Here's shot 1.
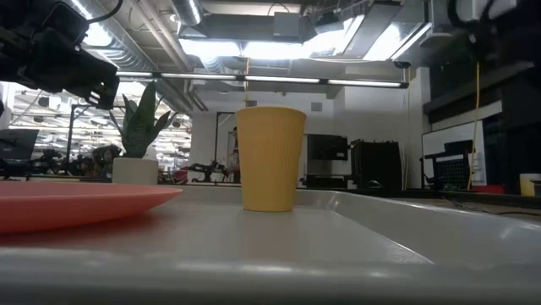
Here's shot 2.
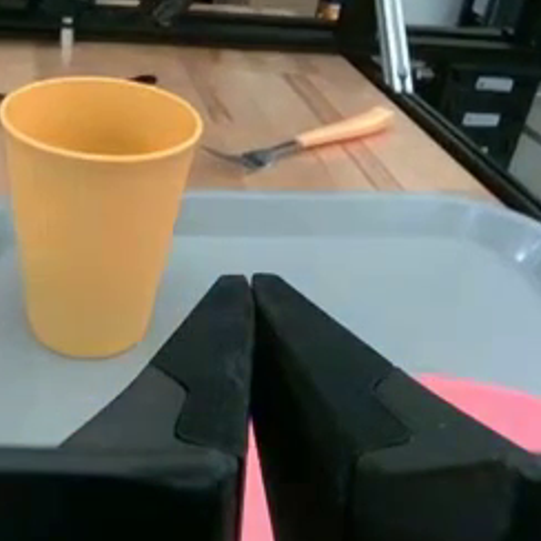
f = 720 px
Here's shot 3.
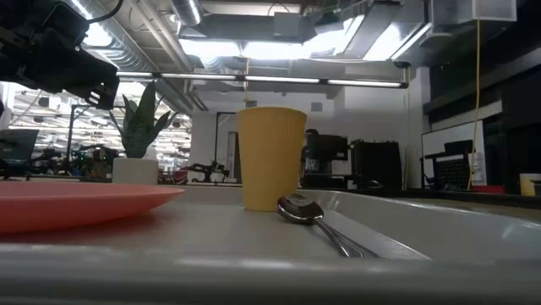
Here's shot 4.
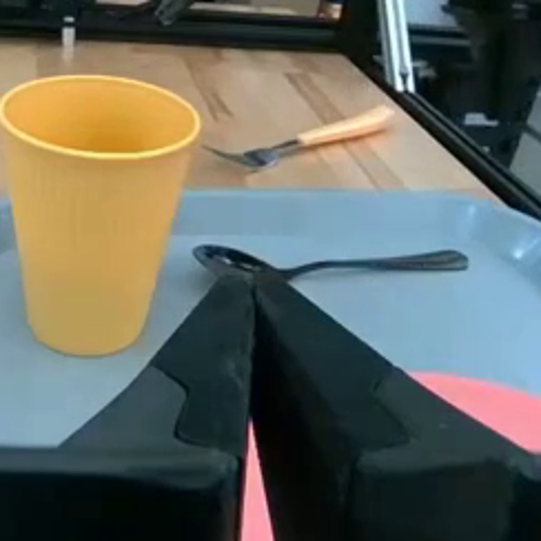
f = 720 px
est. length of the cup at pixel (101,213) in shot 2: 12.3 centimetres
